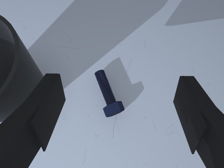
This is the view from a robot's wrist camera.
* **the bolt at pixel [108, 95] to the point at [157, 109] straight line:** 58 millimeters.
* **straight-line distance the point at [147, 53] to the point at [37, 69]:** 128 millimeters.
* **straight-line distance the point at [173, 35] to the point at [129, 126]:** 133 millimeters.
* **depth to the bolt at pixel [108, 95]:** 181 millimeters.
